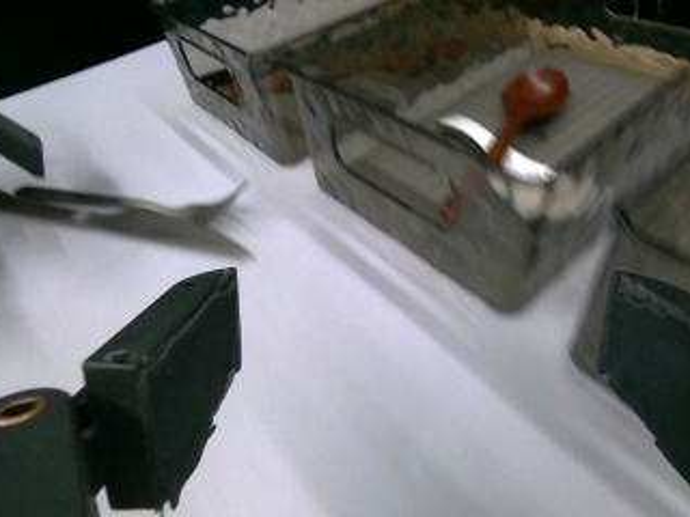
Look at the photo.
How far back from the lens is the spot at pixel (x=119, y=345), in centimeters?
6.6 centimeters
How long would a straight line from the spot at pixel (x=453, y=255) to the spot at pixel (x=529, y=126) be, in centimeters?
14.6 centimeters
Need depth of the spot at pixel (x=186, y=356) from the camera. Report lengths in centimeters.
7.3 centimeters
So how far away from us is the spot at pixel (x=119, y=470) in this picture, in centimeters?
6.6 centimeters
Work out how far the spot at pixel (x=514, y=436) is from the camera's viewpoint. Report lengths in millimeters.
169 millimeters
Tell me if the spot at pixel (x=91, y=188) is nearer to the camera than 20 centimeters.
No
